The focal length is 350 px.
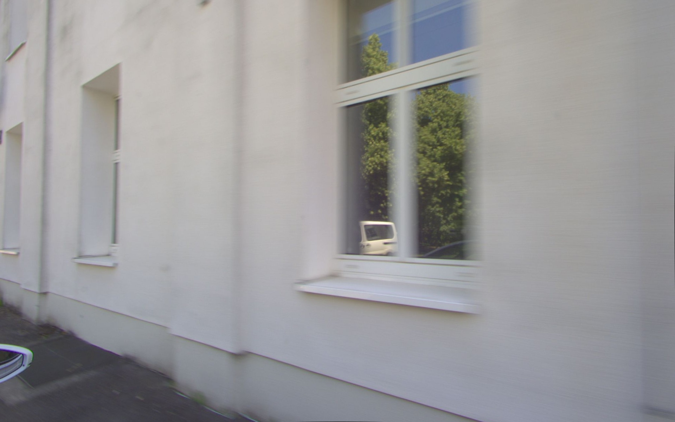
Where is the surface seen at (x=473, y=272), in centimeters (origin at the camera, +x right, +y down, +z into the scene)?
(180, 70, 460)

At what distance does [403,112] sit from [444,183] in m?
4.46

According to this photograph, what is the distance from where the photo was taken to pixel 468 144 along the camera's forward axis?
6.78m

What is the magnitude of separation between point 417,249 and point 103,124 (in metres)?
4.89

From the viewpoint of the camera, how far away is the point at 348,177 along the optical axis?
2.78 meters

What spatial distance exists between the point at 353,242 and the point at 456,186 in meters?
4.10

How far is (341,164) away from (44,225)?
203 inches

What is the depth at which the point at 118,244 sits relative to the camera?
4.83m

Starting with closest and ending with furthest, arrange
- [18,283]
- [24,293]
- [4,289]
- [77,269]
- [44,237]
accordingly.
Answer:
[77,269]
[44,237]
[24,293]
[18,283]
[4,289]

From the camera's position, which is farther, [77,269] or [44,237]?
[44,237]

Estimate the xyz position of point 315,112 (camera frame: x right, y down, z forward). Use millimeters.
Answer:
(-167, -735, 2509)

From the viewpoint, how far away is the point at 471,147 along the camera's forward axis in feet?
22.1

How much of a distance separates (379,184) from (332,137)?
4616mm

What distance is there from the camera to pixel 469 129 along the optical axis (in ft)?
19.5

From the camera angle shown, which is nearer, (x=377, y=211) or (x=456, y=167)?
(x=456, y=167)

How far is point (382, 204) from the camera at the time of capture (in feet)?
23.9

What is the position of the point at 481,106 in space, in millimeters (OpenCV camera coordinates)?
(834, -620, 2004)

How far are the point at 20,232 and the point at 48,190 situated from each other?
8.81 feet

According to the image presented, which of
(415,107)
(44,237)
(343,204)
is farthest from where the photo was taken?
(44,237)

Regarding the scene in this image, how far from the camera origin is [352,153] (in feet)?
9.68

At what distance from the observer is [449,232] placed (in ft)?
21.4

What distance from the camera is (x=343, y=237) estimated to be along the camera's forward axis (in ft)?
8.78

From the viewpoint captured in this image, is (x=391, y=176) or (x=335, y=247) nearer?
(x=335, y=247)
